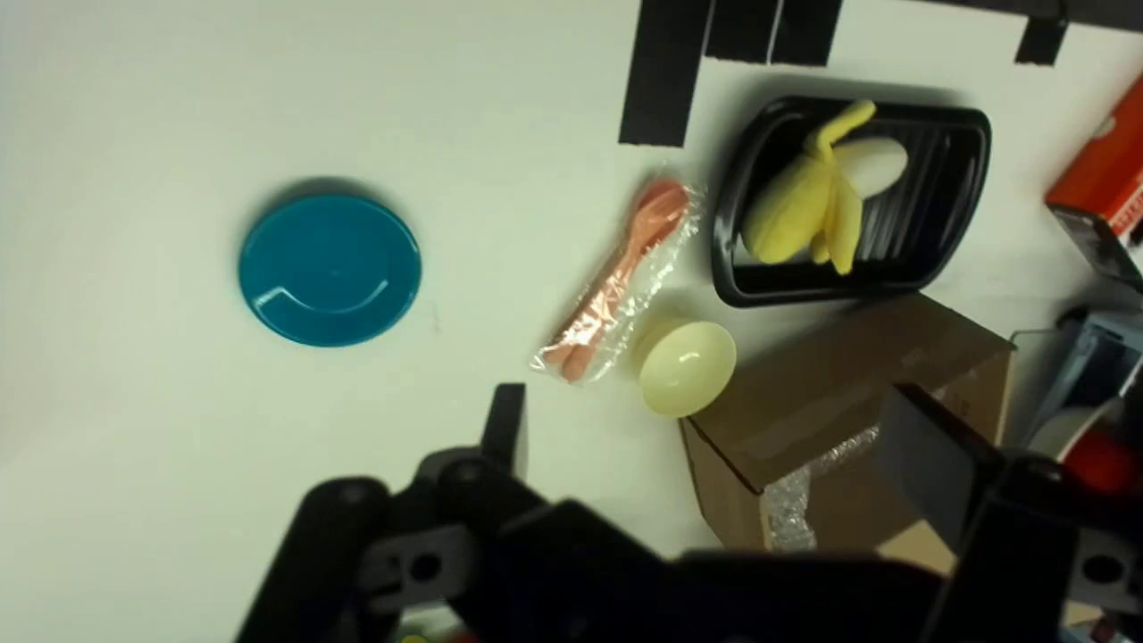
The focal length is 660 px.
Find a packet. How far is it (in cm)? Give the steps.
Pixel: (616, 285)
Endpoints: (562, 379), (686, 183)
Apparent size = √((686 - 562)² + (379 - 183)²) = 232 px
Real size ≈ 16.6 cm
Depth = focal length × real size / apparent size = 660 × 16.6 / 232 = 47.2 cm
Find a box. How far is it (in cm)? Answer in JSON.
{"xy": [830, 394], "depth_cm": 50.2}
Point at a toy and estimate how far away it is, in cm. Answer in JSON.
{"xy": [797, 212], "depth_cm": 44.4}
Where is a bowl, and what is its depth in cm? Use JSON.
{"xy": [688, 369], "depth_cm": 51.5}
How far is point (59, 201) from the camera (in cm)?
32.3
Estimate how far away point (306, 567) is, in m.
0.092
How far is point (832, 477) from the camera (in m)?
0.616
